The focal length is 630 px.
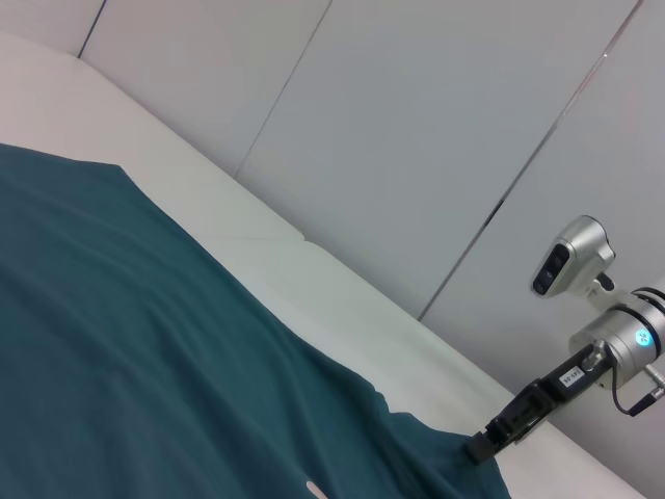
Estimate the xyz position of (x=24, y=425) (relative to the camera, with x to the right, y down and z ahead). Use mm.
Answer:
(-151, 86, 320)

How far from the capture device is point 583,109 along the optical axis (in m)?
0.819

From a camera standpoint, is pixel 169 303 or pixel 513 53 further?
pixel 513 53

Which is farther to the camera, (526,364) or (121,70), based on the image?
(121,70)

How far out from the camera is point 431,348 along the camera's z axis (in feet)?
2.661

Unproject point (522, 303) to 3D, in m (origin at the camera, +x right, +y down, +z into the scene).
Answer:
(0.265, 0.067, 0.860)

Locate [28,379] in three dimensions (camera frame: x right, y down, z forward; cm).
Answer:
(-16.3, 6.9, 35.1)

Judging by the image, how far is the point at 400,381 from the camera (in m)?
0.656

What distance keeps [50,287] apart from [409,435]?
0.992ft

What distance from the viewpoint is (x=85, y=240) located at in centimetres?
53.3

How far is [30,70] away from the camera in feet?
2.959

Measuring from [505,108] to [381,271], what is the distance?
0.935 feet

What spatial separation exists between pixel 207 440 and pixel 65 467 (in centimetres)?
9.4

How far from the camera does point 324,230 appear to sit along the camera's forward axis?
972 mm

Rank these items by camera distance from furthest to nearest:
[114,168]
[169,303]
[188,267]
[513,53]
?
[513,53], [114,168], [188,267], [169,303]

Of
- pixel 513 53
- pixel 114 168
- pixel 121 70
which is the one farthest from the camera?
pixel 121 70

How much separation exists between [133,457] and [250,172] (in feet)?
2.372

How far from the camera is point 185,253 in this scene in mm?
625

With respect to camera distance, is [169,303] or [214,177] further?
[214,177]

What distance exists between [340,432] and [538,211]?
1.620 ft

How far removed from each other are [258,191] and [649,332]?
2.076 feet

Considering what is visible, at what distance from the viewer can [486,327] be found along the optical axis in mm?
881

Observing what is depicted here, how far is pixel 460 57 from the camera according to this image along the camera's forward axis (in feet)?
2.888
